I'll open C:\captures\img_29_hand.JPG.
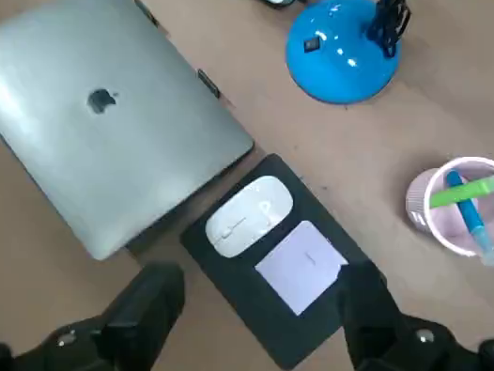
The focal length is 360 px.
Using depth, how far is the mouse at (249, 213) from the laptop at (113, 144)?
6.8 inches
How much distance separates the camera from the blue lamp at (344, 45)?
17.3 inches
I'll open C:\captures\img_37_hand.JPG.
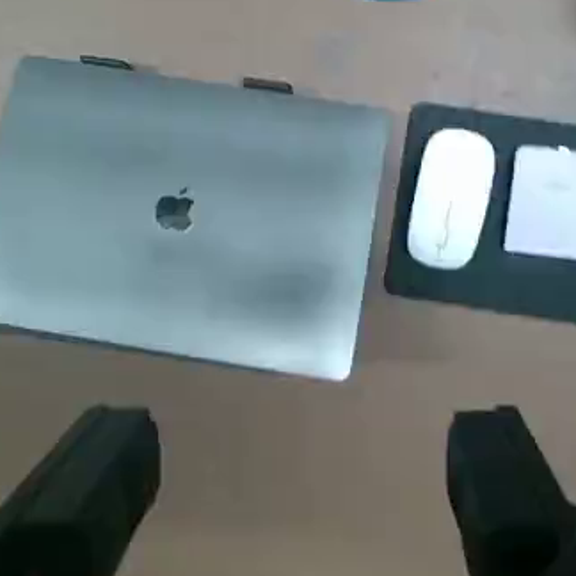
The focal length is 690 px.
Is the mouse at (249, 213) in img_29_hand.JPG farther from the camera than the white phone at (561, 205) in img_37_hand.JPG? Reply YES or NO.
NO
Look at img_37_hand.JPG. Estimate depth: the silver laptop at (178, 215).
20.8 inches
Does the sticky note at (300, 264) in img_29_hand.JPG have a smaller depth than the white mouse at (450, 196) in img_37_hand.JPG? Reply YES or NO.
YES
